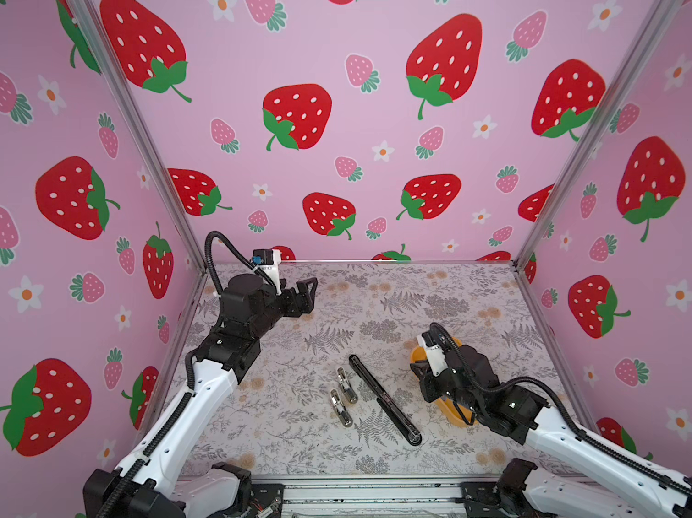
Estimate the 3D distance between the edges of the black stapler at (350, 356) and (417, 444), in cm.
28.5
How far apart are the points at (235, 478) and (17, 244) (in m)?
0.56
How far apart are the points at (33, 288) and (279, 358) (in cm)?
57.4
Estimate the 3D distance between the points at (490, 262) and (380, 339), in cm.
56.8
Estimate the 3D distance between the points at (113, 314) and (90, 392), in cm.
18.7
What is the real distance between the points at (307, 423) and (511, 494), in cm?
48.0
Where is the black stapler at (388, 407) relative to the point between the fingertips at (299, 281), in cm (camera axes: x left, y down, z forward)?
-21.7, 32.6, 11.6
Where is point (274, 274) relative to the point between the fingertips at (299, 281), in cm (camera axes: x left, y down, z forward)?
3.6, -0.8, -10.0
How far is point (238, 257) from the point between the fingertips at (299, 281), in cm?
17.7
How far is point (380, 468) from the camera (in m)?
0.81
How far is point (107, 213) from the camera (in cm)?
78.3
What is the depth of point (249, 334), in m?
0.57
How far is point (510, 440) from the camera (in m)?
0.84
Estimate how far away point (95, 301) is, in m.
0.74
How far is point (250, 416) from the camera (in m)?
0.89
